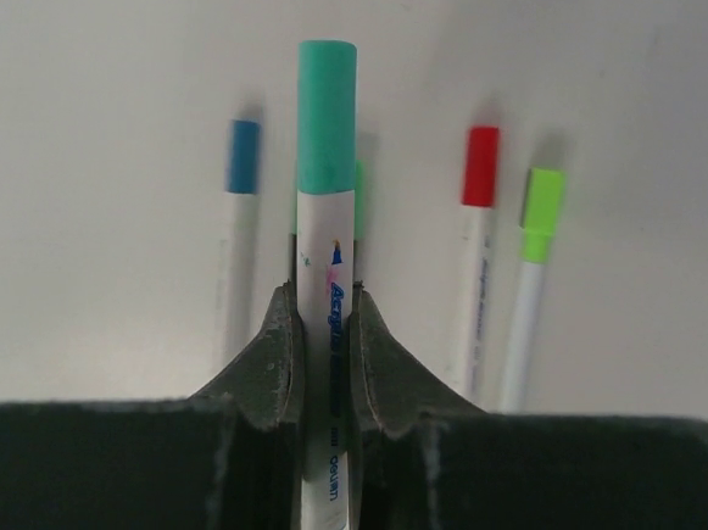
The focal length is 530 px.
**Estimate the physical length of the teal cap located at (325, 157) from the picture. No need to be exact.**
approx. 31 mm

**What gripper opening do I need for the teal cap located at (325, 157)? No need to be exact.**
approx. 12 mm

**Distance from the pen located at (235, 255) to the teal cap located at (325, 157)? No need to be exact.**
approx. 131 mm

